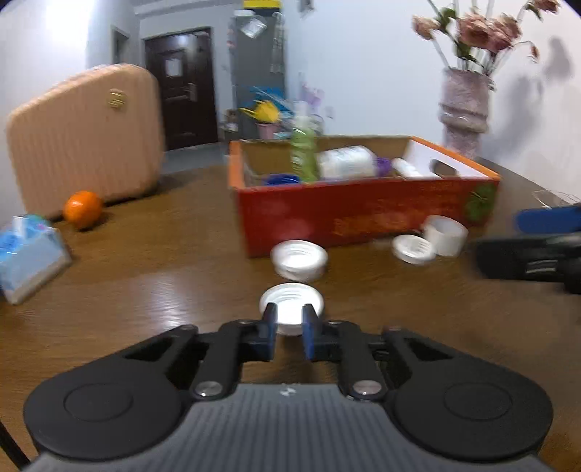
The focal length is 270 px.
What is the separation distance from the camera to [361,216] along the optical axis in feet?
0.836

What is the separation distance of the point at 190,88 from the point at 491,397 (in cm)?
488.0

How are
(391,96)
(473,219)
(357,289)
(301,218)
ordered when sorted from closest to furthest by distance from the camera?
1. (357,289)
2. (301,218)
3. (473,219)
4. (391,96)

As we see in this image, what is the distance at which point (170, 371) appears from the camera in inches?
2.49

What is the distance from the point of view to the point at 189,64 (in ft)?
11.714

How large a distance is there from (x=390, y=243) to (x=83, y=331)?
12.17 inches

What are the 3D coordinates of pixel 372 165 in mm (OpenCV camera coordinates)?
(124, -115, 383)

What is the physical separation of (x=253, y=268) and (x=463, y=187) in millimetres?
247

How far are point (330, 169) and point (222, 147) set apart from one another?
13.056ft

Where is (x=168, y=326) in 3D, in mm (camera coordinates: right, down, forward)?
(-93, 66, 189)

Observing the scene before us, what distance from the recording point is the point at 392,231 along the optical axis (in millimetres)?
273

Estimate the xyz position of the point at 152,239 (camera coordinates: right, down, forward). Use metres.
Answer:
(-0.166, -0.003, 0.301)

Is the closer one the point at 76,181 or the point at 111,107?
the point at 111,107

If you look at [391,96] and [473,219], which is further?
[391,96]

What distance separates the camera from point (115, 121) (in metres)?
0.332

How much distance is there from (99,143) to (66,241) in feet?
0.540

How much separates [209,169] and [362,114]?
46.25 inches

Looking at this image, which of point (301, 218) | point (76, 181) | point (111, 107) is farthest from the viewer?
point (76, 181)

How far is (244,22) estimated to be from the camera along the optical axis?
2156 millimetres

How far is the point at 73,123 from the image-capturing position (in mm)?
303

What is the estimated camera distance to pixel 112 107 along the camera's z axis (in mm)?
319

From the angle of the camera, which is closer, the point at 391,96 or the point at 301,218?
the point at 301,218

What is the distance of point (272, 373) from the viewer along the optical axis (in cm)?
15.7
